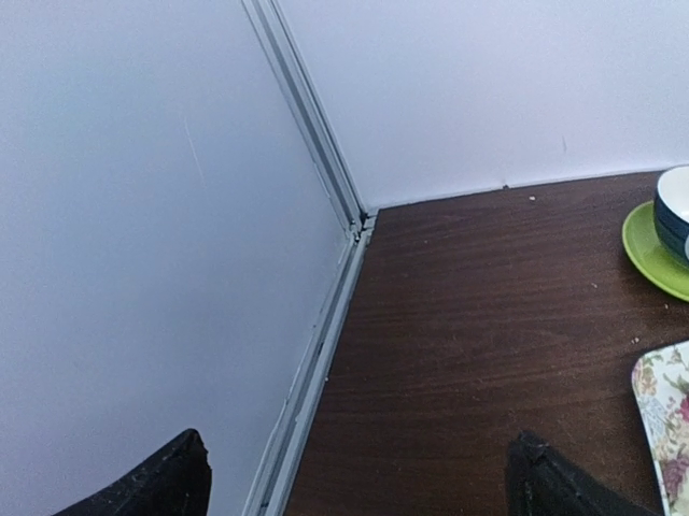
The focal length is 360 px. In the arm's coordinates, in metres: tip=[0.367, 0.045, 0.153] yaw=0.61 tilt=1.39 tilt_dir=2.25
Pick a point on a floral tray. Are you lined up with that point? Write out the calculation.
Floral tray: at (661, 371)
Going straight down, the gripper lands: below the image
Offset right in the image ≈ 0.176 m
Offset up in the image ≈ 0.064 m
Image right, in the arm's axes = (cos(yaw), sin(yaw)) = (cos(0.61), sin(0.61)) = (0.820, 0.573)
Image up, in the arm's axes = (-sin(yaw), cos(yaw)) = (-0.573, 0.820)
Move = offset right · image right + offset up · image up = 0.176 · (0.820, 0.573) + 0.064 · (-0.573, 0.820) = (0.108, 0.153) m
New position = tip + move = (0.367, 0.045) + (0.108, 0.153) = (0.475, 0.198) m
Distance to move = √(0.108² + 0.153²) = 0.187 m
Lined up (within 0.02 m)? 0.187 ≥ 0.02, so no
